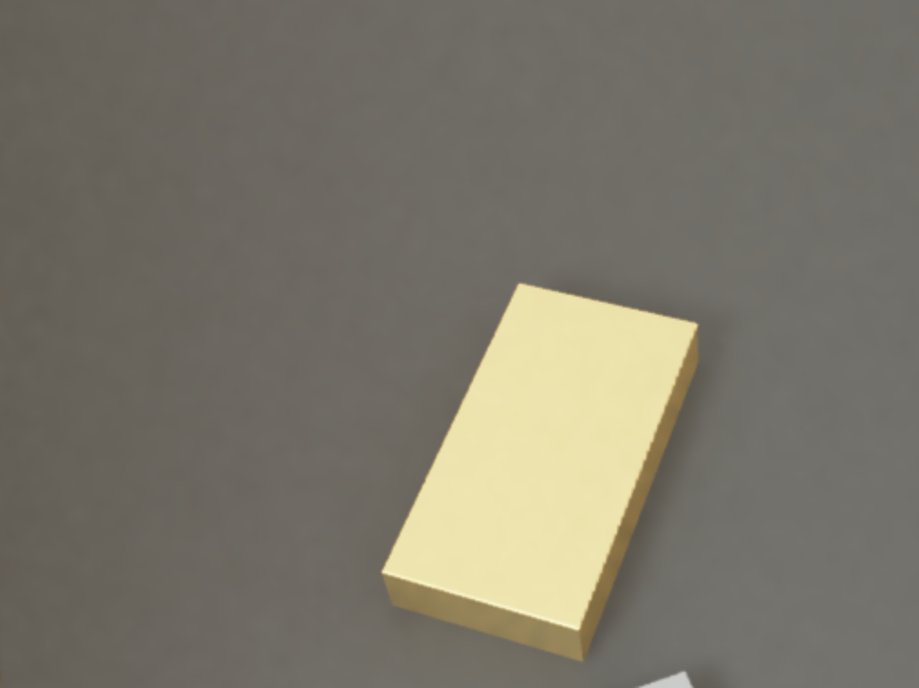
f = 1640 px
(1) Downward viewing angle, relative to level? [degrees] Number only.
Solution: 51
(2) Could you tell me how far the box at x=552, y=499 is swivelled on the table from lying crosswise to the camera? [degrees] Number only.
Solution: 68
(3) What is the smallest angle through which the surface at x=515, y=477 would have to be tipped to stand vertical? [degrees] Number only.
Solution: 90
